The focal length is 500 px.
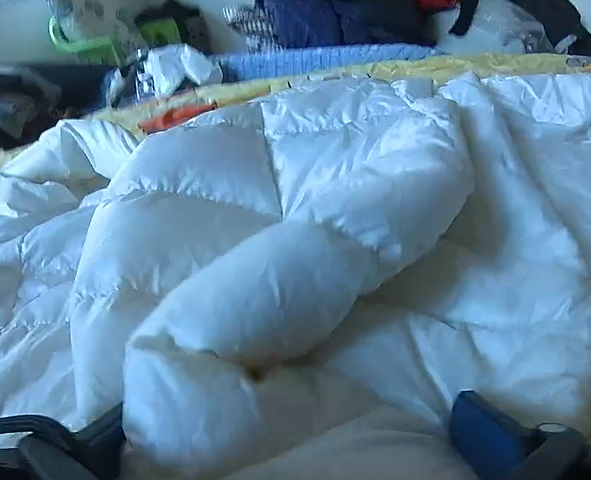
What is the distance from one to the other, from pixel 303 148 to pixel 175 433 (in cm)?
17.1

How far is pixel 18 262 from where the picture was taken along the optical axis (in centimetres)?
21.7

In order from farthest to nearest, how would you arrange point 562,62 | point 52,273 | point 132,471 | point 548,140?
1. point 562,62
2. point 548,140
3. point 52,273
4. point 132,471

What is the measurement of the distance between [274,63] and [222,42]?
1772 millimetres

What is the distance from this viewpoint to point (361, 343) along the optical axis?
0.512ft

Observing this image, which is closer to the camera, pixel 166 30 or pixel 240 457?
pixel 240 457

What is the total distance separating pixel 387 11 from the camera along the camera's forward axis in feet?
4.335

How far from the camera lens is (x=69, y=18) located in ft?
5.664

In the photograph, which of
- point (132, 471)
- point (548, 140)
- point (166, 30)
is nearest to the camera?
point (132, 471)

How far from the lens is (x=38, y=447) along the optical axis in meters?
0.082

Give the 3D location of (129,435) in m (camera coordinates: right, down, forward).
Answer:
(-0.043, 0.049, 0.116)

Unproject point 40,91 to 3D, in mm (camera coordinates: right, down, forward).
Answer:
(-363, -219, 627)

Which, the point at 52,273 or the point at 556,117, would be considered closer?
the point at 52,273

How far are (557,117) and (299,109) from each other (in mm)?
158

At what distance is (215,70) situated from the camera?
0.725 meters

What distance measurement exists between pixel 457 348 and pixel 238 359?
69 mm

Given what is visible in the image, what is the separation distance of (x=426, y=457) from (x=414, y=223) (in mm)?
78

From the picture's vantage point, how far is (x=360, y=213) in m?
0.162

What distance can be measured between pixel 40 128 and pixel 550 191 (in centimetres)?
60.6

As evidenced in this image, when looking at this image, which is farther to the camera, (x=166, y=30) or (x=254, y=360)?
(x=166, y=30)

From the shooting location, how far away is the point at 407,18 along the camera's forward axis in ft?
4.428

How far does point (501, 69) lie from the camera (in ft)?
1.803

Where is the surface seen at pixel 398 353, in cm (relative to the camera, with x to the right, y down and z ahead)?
(3.3, 3.6, 15.3)
